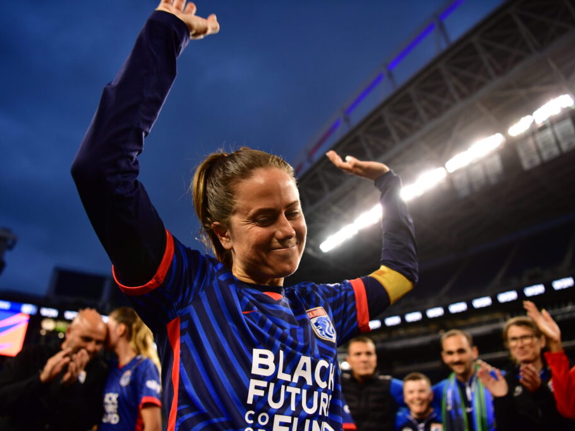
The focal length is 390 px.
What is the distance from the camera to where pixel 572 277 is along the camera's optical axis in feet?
37.7

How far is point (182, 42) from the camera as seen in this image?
101 centimetres

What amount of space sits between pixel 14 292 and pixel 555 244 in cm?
2635

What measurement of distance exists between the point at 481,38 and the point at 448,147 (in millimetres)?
2427

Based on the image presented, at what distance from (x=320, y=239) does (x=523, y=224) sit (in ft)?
27.3

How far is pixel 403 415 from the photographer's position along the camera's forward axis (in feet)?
14.1

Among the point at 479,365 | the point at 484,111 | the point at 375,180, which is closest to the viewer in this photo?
the point at 375,180

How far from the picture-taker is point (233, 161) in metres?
1.12

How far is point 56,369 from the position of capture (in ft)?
7.30

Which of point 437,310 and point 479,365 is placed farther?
point 437,310

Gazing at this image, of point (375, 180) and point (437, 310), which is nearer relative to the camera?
point (375, 180)

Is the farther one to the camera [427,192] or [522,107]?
[427,192]

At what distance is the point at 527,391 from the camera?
3062 millimetres

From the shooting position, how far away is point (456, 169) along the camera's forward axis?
9289 mm

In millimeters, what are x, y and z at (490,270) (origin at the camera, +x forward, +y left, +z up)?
(15341, -7929, -2156)

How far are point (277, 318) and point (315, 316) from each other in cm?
17

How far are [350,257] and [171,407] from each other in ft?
30.5

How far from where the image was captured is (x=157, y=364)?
309 centimetres

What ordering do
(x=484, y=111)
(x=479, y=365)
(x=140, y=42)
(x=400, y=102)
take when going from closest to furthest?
(x=140, y=42) < (x=479, y=365) < (x=484, y=111) < (x=400, y=102)

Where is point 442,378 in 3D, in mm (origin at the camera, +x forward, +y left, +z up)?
(14499, -5749, -6025)

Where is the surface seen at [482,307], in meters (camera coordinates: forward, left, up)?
(13.46, -6.70, -3.15)

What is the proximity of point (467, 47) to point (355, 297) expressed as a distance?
9.48 metres

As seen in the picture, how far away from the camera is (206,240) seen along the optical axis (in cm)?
129
